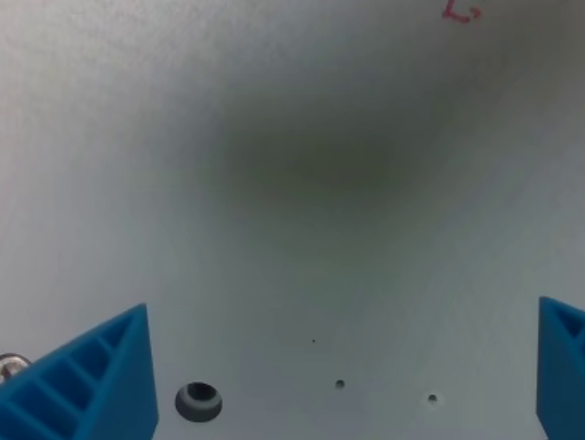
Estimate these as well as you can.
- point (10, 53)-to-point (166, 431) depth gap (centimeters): 5.3
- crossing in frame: false
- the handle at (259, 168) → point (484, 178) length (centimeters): handle not visible
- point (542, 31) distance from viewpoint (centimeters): 32.3
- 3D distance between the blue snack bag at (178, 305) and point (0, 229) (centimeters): not in view
